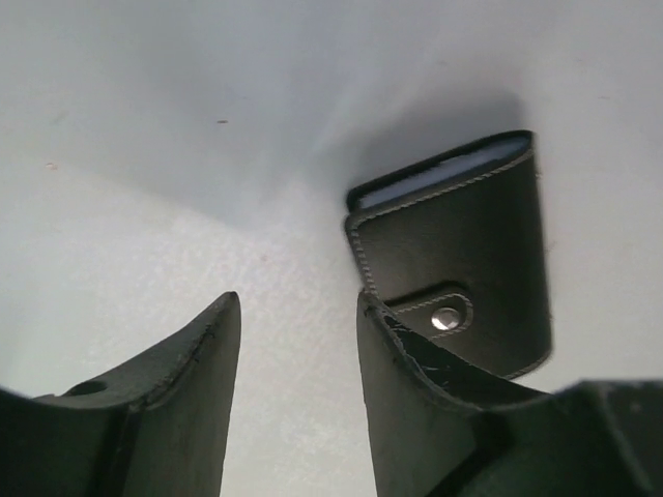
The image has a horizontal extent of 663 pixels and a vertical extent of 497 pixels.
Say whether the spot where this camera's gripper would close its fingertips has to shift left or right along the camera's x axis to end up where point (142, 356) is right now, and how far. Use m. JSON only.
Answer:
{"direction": "left", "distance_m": 0.028}

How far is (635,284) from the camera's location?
22.8 centimetres

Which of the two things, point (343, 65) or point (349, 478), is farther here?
point (349, 478)

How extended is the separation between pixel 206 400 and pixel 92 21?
11.9 centimetres

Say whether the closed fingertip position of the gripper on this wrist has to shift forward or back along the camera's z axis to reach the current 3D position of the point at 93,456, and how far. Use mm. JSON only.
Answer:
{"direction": "back", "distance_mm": 101}

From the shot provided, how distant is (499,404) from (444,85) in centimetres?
12.6

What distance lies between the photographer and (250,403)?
214 millimetres

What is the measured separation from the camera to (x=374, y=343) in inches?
4.32

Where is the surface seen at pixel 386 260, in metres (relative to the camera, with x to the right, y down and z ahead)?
(0.020, 0.004, 0.166)

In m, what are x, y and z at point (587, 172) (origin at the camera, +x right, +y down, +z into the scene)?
(0.107, -0.032, 0.193)

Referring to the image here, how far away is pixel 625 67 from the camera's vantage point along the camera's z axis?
0.573 ft

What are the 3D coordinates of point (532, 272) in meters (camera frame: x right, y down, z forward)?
(0.081, 0.010, 0.185)

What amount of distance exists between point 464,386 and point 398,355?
20mm

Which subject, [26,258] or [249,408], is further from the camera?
[249,408]

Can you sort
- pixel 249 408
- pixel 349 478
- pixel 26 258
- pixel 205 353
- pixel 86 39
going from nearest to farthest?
pixel 205 353
pixel 86 39
pixel 26 258
pixel 249 408
pixel 349 478

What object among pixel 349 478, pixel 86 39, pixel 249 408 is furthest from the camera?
pixel 349 478

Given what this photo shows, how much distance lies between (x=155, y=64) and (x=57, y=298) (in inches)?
3.92

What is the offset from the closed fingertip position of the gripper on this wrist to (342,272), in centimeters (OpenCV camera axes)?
(1.6, -0.8, 4.2)

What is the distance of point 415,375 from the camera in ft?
0.268

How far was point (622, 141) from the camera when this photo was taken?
0.189m

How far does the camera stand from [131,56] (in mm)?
137

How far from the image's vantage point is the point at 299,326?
0.652 ft

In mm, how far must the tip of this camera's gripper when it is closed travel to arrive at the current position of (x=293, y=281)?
39

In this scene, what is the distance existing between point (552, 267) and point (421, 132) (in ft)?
0.316

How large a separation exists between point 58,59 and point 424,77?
4.78 inches

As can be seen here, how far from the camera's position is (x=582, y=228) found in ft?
0.673

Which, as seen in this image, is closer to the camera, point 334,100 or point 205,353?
point 205,353
